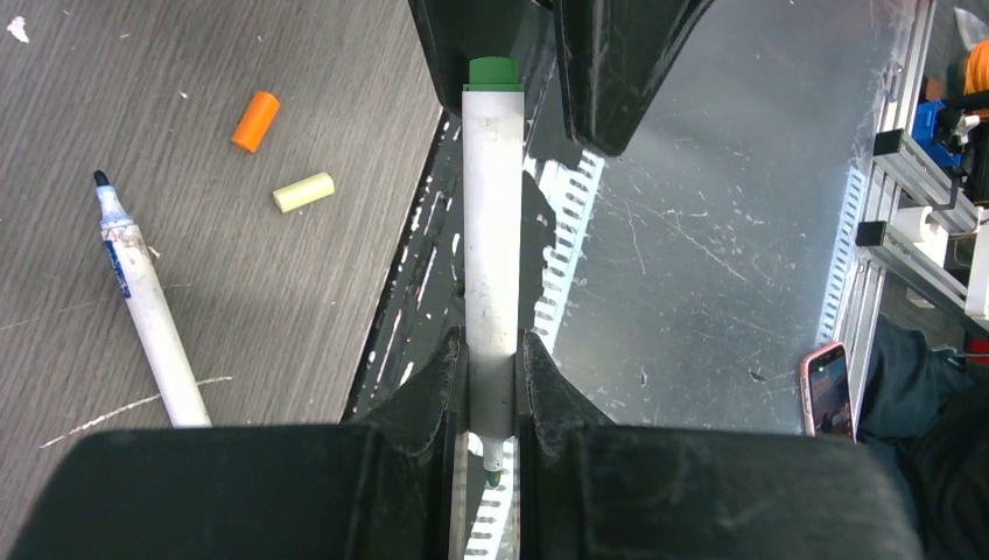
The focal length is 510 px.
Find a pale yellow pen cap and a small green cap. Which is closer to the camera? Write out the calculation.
Pale yellow pen cap: at (314, 187), depth ≈ 27.1 cm
Small green cap: at (492, 69), depth ≈ 10.2 cm
Comparison: 10.2 < 27.1
Closer to the camera: small green cap
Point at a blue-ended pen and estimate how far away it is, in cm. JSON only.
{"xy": [132, 265], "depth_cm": 22.6}
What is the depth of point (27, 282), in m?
0.219
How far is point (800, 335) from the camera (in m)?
0.518
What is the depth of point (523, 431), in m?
0.078
